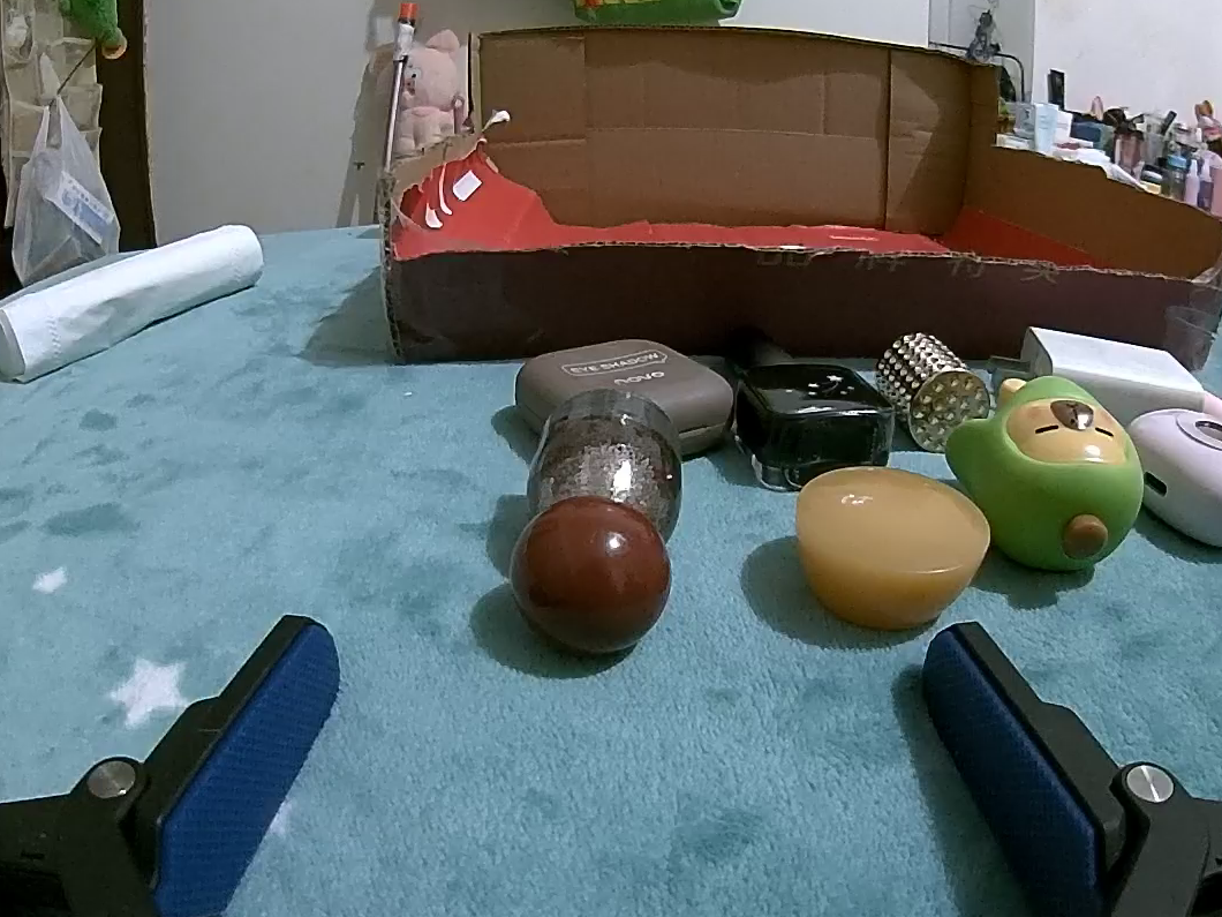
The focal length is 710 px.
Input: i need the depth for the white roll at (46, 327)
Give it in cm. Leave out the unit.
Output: 23.0
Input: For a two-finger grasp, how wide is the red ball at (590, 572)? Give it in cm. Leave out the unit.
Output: 2.5
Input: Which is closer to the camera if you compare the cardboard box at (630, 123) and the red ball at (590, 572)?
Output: red ball
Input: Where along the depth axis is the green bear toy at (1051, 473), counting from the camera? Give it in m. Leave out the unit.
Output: 0.123
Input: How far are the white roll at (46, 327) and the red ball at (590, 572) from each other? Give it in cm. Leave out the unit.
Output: 28.3
